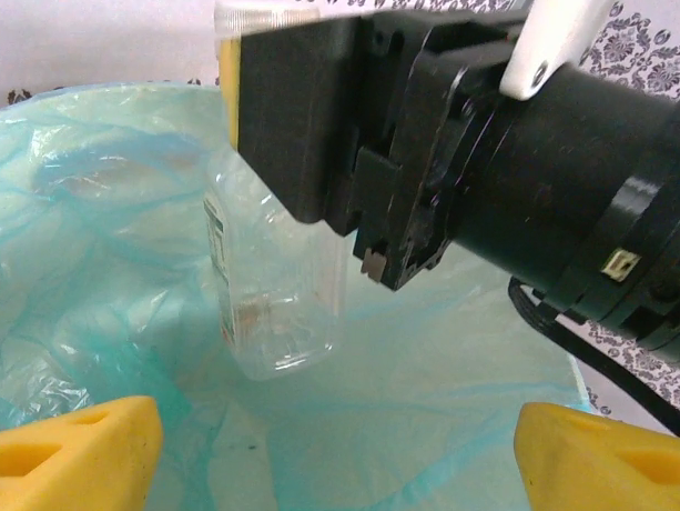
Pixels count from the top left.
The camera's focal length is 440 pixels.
Operator: Is the pale turquoise liner at pixel [88, 213] less than 40 centimetres from the camera?
Robot: Yes
Operator: Calculate the distance from the pale turquoise liner at pixel [88, 213] to the point at [108, 494]. Use a full sentence.
Robot: The straight-line distance between the pale turquoise liner at pixel [88, 213] and the point at [108, 494] is 19.3 centimetres.
Operator: Judging by depth only, is the point at [581, 368] nearer to the viewer than the point at [377, 200]?
Robot: No
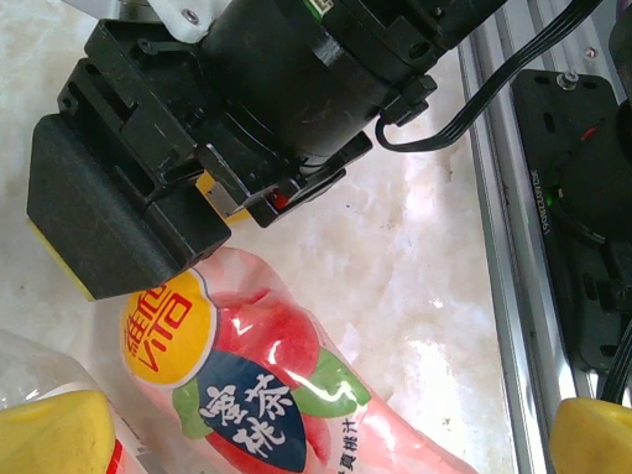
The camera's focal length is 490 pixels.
Operator: Is the point at [449, 436] less than 10 centimetres from the camera?
Robot: No
Operator: Calculate the distance from the metal rail at pixel [499, 250] to the pink peach-label plastic bottle at pixel [251, 399]. Use a full sentence.
Robot: The straight-line distance between the metal rail at pixel [499, 250] and the pink peach-label plastic bottle at pixel [251, 399] is 17.4 centimetres.
Operator: Judging by depth only, is the point at [432, 131] nearer to the viewer than the pink peach-label plastic bottle at pixel [251, 399]?
Robot: No
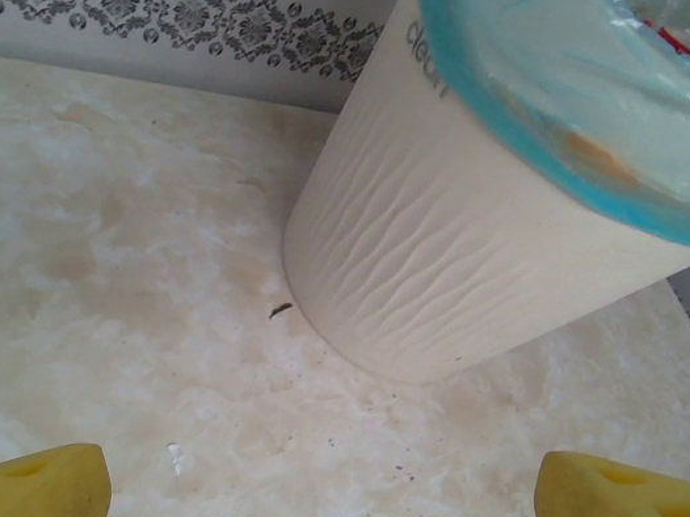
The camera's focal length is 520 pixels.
Operator: Is the point at [181, 293] less than 80 centimetres from the camera?
Robot: Yes
Operator: Calculate the distance from the point at [144, 1] to the turquoise liner at pixel [590, 110]. Use a full sentence.
Robot: The straight-line distance between the point at [144, 1] and the turquoise liner at pixel [590, 110] is 38.4 centimetres.
Operator: Judging by depth only, is the turquoise liner at pixel [590, 110] nearer to the viewer than the point at [8, 335]?
Robot: Yes
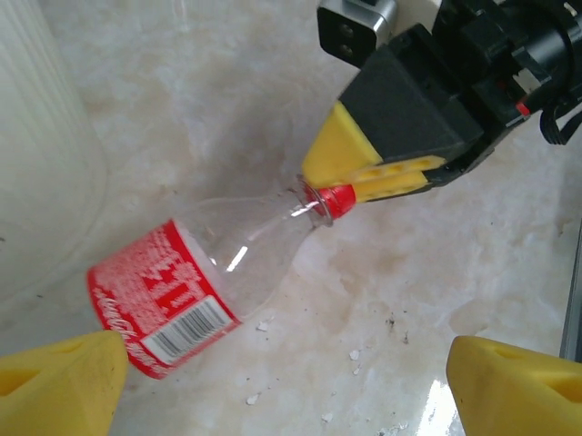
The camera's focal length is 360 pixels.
Operator: Is the point at [373, 60] less than 10 centimetres from the camera?
Robot: No
Operator: Calculate the distance from the point at [373, 60] to the point at [153, 309]. Use a full sentence.
Robot: The straight-line distance between the point at [373, 60] and the point at [153, 309] is 14.6 centimetres.
Operator: Judging by depth only, is the point at [390, 264] nearer to the viewer than the point at [225, 298]?
Robot: No
